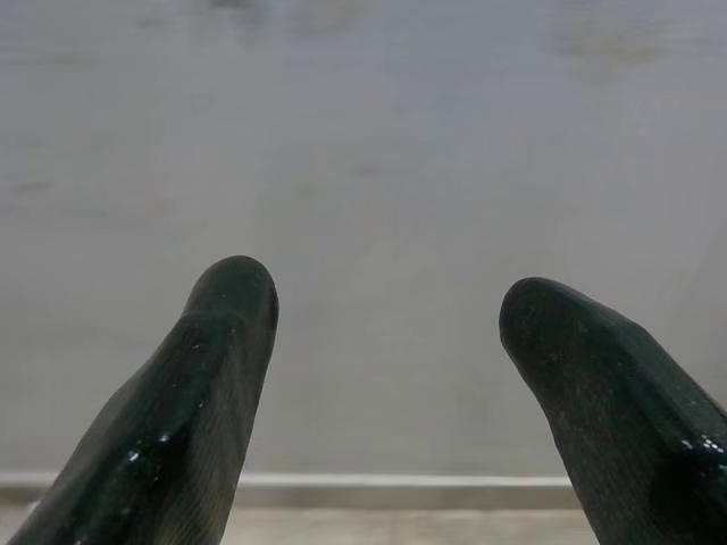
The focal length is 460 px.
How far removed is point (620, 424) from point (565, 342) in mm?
19

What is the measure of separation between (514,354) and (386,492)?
0.858m

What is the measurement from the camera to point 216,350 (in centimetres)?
6.6

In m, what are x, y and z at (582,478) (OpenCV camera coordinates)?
(0.035, 0.034, 0.074)

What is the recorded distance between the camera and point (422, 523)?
86.5 centimetres

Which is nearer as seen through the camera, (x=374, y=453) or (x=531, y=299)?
(x=531, y=299)

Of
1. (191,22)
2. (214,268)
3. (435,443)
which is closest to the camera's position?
(214,268)

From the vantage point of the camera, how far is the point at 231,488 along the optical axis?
0.075 meters

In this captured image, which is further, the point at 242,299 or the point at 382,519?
the point at 382,519

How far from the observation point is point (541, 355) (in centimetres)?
9.0

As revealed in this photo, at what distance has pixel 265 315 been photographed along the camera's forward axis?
91mm

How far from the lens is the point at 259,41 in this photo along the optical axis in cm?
47.3

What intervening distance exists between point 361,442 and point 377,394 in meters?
0.114

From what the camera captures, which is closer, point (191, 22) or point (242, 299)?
point (242, 299)

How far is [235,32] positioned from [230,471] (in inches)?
19.48

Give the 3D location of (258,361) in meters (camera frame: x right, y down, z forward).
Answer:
(-0.020, 0.017, 0.086)

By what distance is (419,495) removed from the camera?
0.867 metres

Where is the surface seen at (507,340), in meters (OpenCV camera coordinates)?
(0.032, 0.016, 0.104)

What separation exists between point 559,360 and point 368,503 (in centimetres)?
90.3

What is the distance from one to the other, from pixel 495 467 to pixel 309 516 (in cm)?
35.6

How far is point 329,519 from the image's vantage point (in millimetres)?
857

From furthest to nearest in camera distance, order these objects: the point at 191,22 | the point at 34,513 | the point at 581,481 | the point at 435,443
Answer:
the point at 435,443
the point at 191,22
the point at 581,481
the point at 34,513

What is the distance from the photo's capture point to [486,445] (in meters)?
0.809
